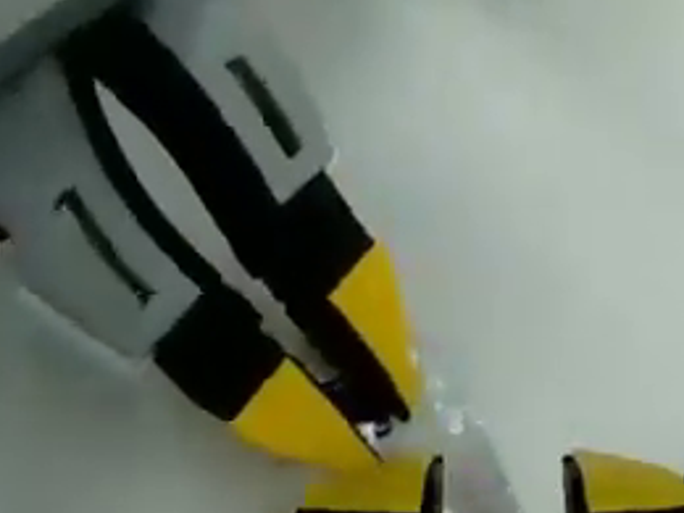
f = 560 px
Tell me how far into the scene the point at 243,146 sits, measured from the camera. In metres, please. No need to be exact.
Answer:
0.13 metres.
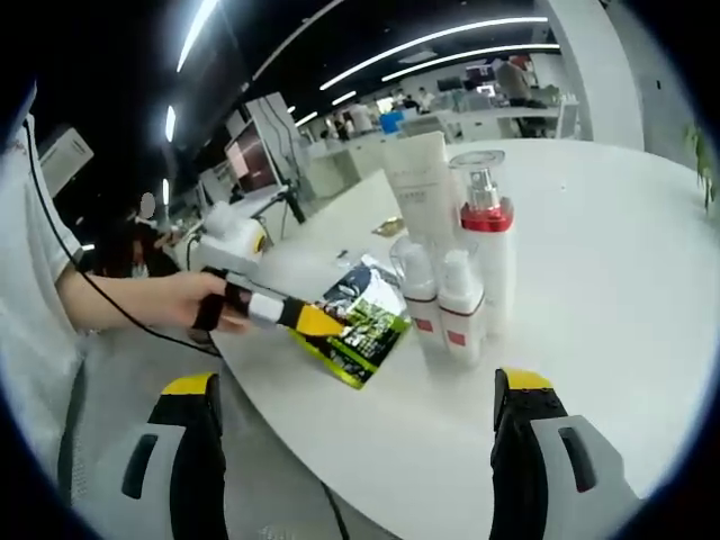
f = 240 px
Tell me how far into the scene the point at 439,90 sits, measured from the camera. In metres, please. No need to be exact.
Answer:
3.51 metres.
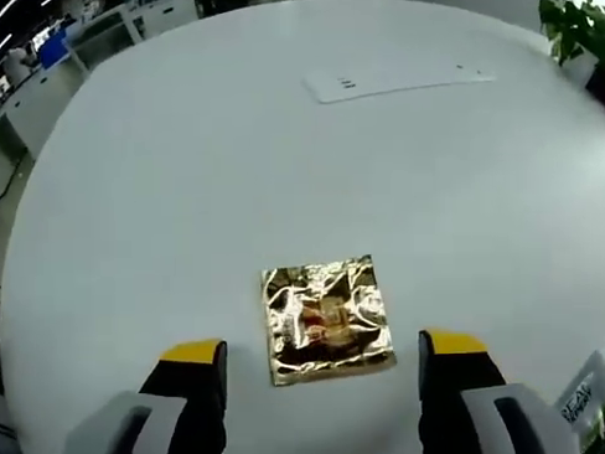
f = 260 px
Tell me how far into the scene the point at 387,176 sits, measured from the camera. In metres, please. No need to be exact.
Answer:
0.18 metres.
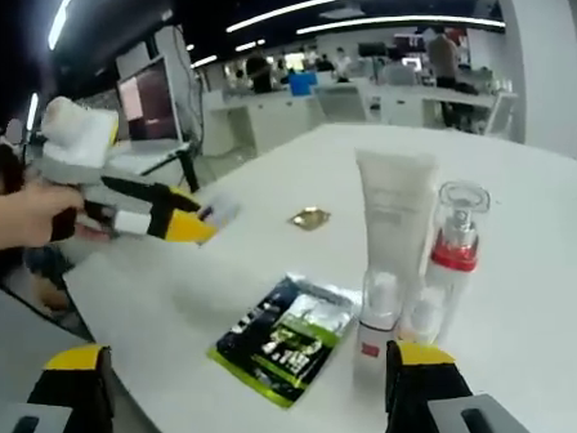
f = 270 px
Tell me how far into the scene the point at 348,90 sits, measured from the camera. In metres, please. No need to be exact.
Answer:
1.86 metres.
